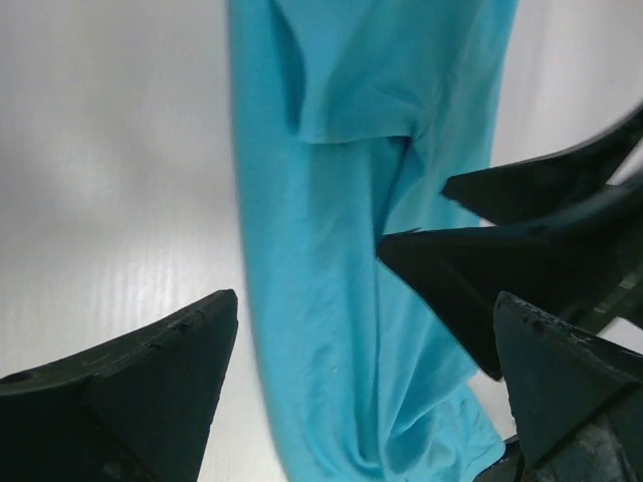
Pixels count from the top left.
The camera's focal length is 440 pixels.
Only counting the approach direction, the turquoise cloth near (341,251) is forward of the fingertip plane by 8.7 cm.
